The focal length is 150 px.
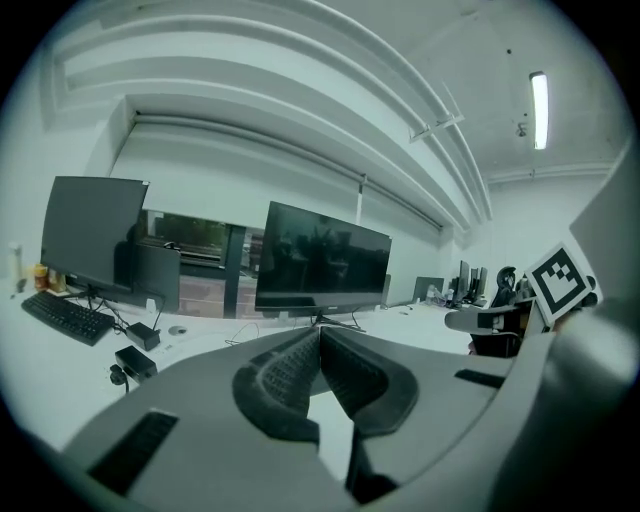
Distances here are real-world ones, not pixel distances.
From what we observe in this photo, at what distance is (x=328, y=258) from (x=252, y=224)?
20.63 inches

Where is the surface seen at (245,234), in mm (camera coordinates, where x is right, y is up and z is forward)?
(-448, 118, 857)

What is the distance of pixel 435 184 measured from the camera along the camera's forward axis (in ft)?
4.455

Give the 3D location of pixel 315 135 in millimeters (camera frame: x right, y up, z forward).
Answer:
(-28, 754, 820)

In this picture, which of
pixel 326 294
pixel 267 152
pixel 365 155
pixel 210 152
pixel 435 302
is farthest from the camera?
pixel 435 302

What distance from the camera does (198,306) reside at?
76.8cm

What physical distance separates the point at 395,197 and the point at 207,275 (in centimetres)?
173.4

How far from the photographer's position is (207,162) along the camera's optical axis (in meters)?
0.683

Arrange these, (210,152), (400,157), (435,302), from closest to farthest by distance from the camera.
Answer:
(210,152) → (400,157) → (435,302)

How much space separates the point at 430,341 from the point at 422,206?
156.6 cm

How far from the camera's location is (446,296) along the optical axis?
1478 millimetres

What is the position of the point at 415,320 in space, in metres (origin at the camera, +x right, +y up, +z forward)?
(0.605, -0.422, 0.824)

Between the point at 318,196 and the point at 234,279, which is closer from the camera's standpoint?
the point at 234,279

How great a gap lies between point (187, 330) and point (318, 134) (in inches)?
46.63

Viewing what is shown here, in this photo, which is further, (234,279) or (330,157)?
(330,157)

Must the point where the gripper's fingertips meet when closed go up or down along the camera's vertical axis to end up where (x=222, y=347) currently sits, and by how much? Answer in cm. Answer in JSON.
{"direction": "down", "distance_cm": 23.2}

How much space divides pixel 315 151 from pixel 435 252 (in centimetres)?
220.2

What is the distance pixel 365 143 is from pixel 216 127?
105.6cm

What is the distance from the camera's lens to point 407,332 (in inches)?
25.74

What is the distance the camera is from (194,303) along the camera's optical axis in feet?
2.482

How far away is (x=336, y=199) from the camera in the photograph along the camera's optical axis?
1.112m

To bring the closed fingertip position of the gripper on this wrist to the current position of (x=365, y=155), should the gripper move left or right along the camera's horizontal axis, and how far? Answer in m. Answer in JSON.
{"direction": "right", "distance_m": 0.323}

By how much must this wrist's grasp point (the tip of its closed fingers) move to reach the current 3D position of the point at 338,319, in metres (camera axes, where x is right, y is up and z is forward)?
(0.089, -0.290, 0.644)

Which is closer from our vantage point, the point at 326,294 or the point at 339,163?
the point at 326,294

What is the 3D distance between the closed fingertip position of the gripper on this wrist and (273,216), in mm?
433

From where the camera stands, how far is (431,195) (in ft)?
5.073

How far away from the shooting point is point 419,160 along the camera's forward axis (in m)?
1.145
